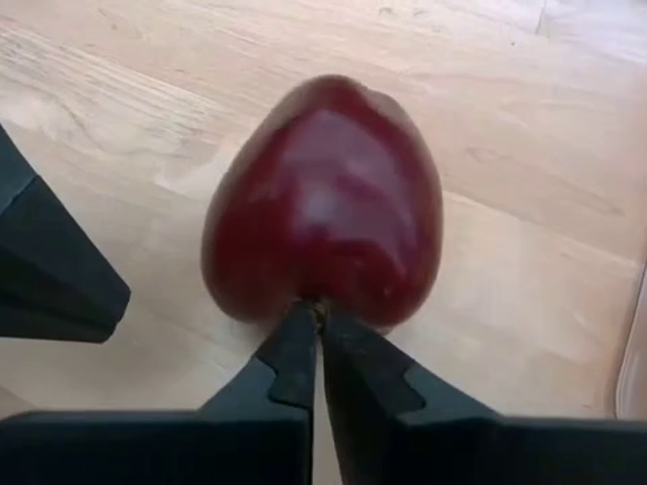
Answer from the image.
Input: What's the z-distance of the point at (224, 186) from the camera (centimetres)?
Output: 12.4 centimetres
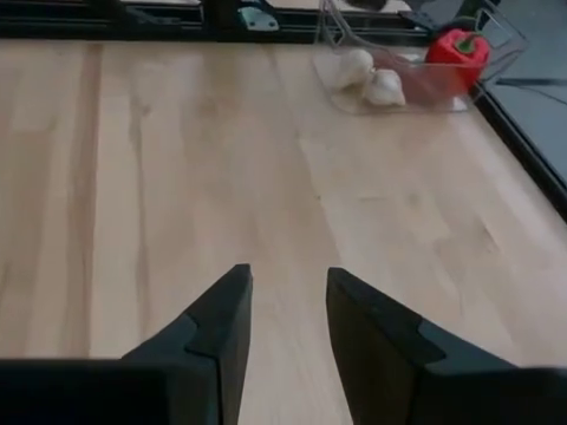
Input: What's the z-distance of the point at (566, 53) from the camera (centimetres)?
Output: 275.2 centimetres
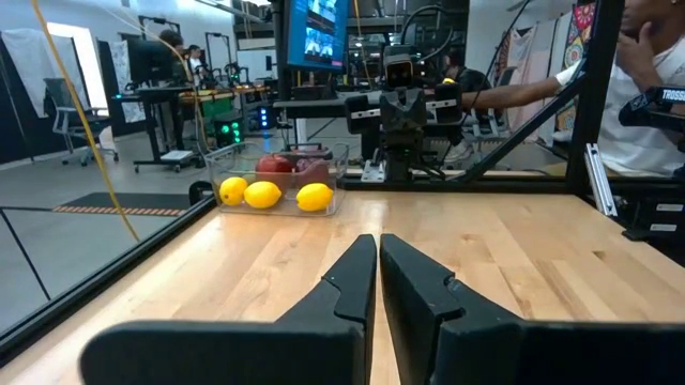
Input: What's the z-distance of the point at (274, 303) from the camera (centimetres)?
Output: 39.4 centimetres
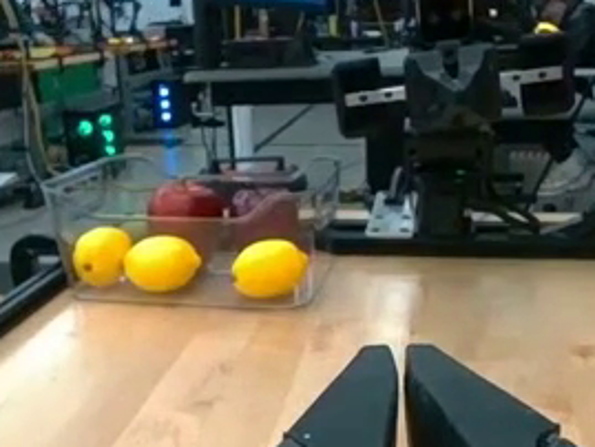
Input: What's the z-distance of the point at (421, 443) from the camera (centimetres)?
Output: 9.2 centimetres
